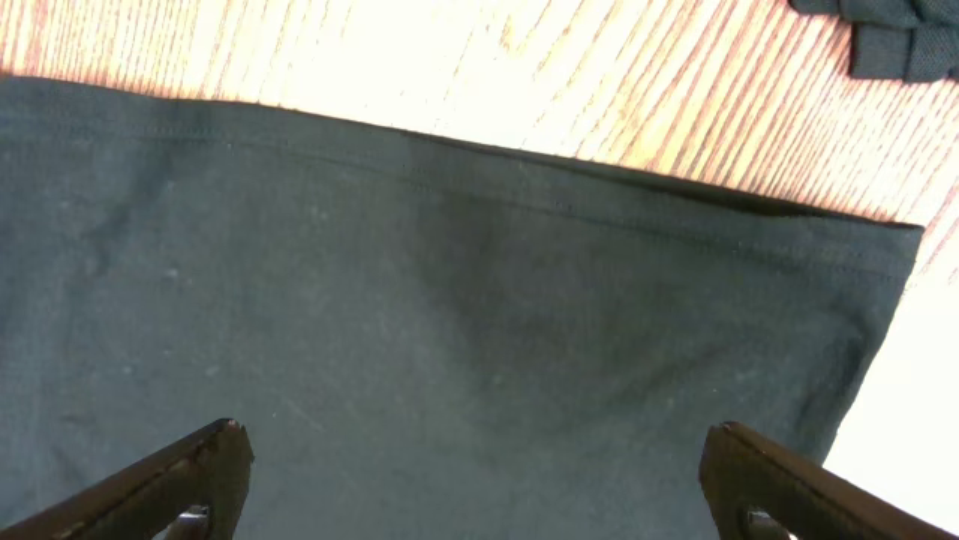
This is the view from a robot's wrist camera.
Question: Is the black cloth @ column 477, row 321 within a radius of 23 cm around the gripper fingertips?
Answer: yes

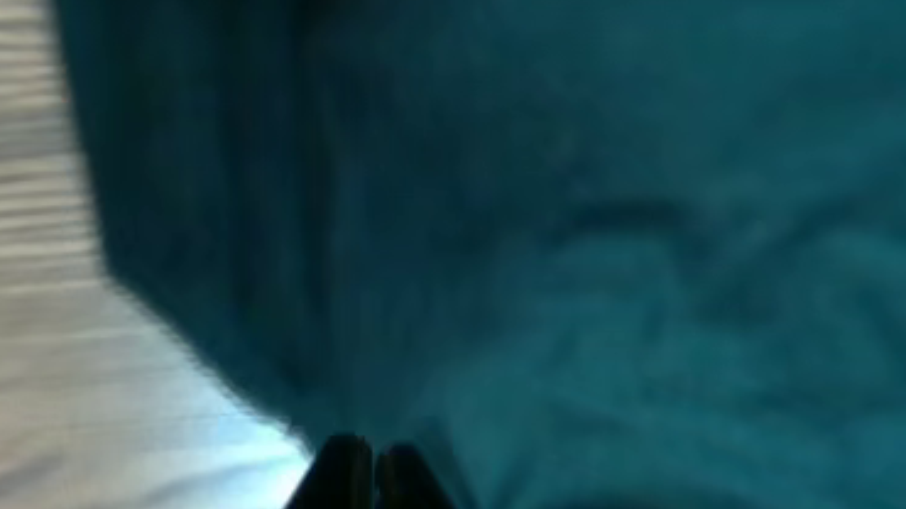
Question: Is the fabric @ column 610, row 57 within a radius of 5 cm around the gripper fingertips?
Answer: no

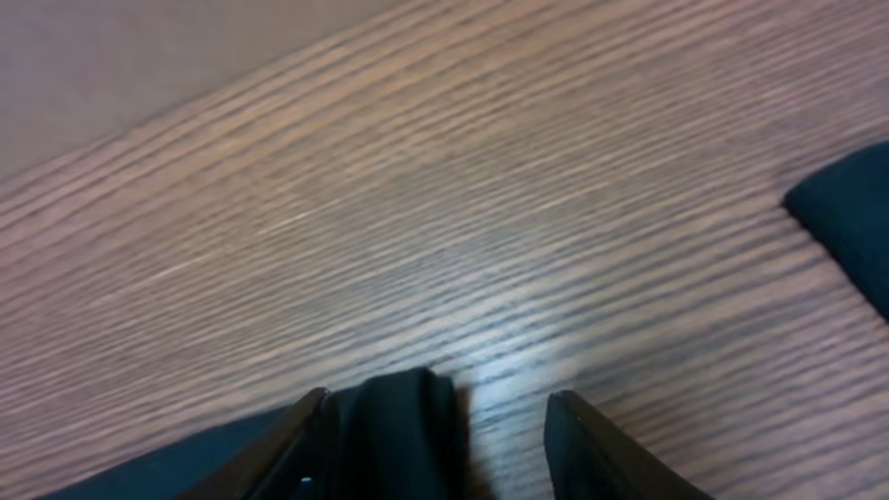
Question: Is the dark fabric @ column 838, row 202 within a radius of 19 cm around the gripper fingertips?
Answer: yes

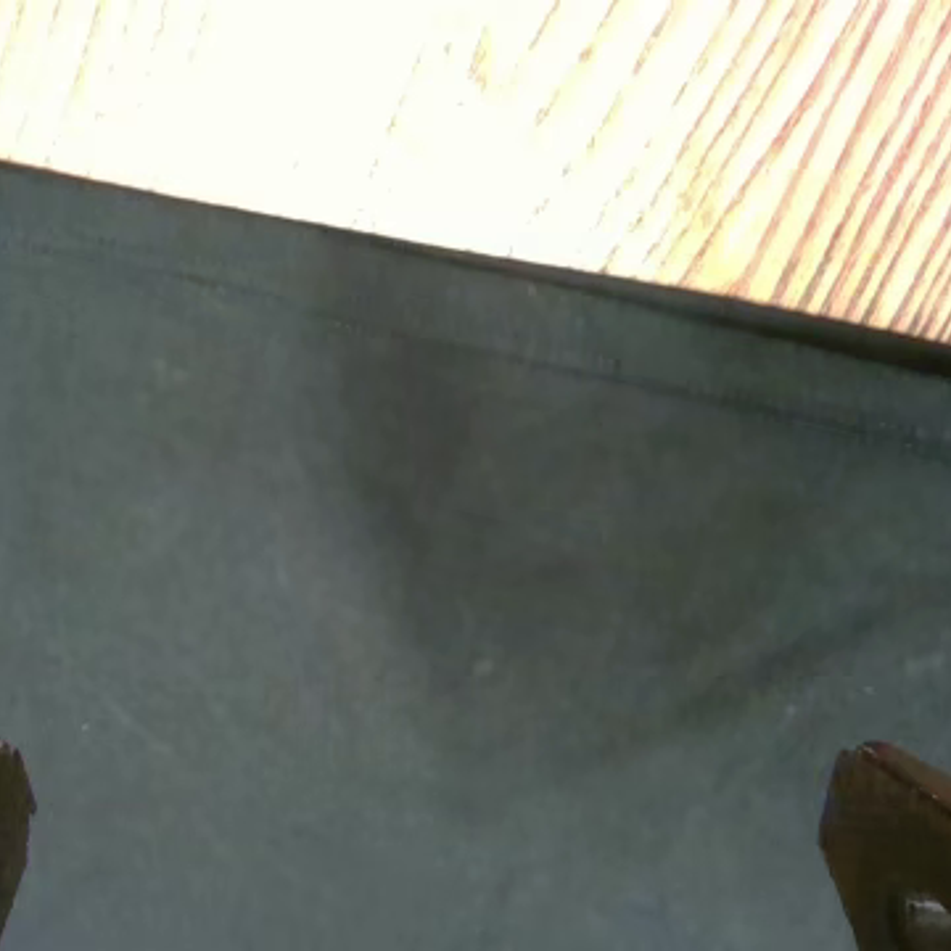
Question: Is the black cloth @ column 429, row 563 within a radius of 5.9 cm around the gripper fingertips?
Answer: no

